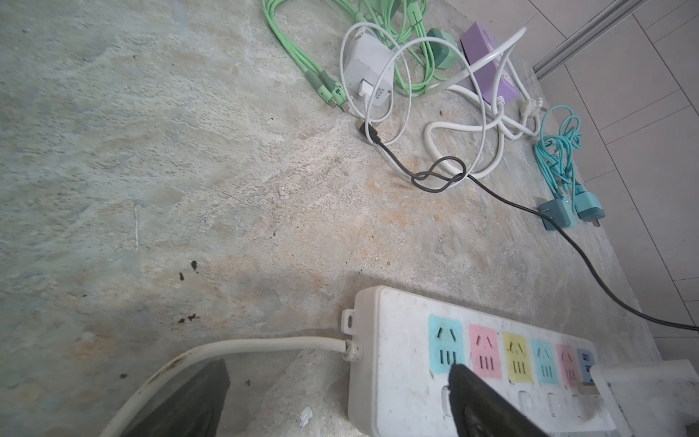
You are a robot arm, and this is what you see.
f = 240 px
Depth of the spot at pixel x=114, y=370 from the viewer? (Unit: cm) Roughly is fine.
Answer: I'd estimate 11 cm.
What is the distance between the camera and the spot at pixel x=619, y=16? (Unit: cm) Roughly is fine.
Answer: Somewhere near 55 cm.
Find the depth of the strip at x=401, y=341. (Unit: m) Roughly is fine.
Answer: Roughly 0.15 m.
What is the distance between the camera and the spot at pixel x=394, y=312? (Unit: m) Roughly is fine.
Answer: It's about 0.16 m away.
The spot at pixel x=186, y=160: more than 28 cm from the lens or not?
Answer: no
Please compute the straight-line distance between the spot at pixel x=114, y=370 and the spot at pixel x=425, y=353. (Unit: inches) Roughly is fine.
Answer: ~7 in
